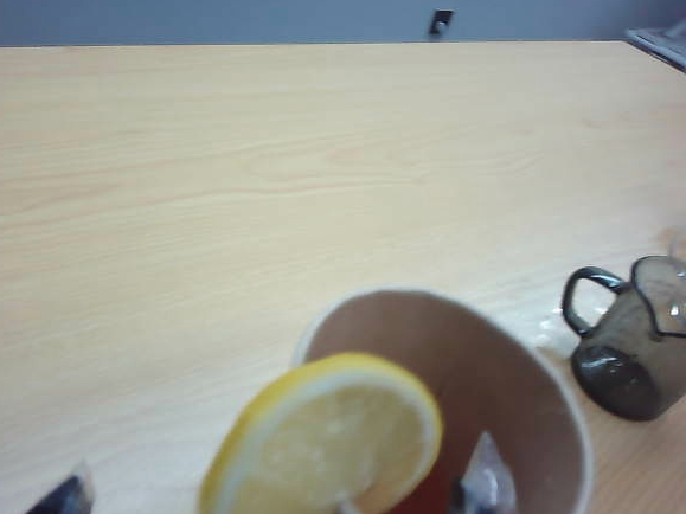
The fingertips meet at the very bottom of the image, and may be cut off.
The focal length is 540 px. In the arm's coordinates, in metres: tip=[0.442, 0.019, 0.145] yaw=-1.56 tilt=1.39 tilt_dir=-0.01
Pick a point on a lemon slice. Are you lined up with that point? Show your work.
Lemon slice: pixel (319, 458)
Going straight down, the gripper lands at: (262, 510)
Gap right in the image ≈ 0.010 m
Gap up in the image ≈ 0.010 m
Image right, in the arm's axes = (cos(yaw), sin(yaw)) = (cos(-1.56), sin(-1.56)) = (0.011, -1.000)
Image up, in the arm's axes = (-sin(yaw), cos(yaw)) = (1.000, 0.011)
Move = gap right · image right + gap up · image up = 0.010 · (0.011, -1.000) + 0.010 · (1.000, 0.011) = (0.010, -0.010) m
Goal = tip + move = (0.442, 0.019) + (0.010, -0.010) = (0.452, 0.009) m
Distance to move = √(0.010² + (-0.010)²) = 0.014 m
Lined up (within 0.02 m)? 0.014 < 0.02, so yes
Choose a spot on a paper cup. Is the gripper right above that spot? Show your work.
Paper cup: pixel (521, 402)
Going straight down, the gripper lands at: (262, 510)
Gap right in the image ≈ 0.067 m
Gap up in the image ≈ 0.045 m
Image right, in the arm's axes = (cos(yaw), sin(yaw)) = (cos(-1.56), sin(-1.56)) = (0.011, -1.000)
Image up, in the arm's axes = (-sin(yaw), cos(yaw)) = (1.000, 0.011)
Move = gap right · image right + gap up · image up = 0.067 · (0.011, -1.000) + 0.045 · (1.000, 0.011) = (0.046, -0.067) m
Goal = tip + move = (0.442, 0.019) + (0.046, -0.067) = (0.488, -0.048) m
Distance to move = √(0.046² + (-0.067)²) = 0.081 m
Lined up (within 0.02 m)? 0.081 ≥ 0.02, so no
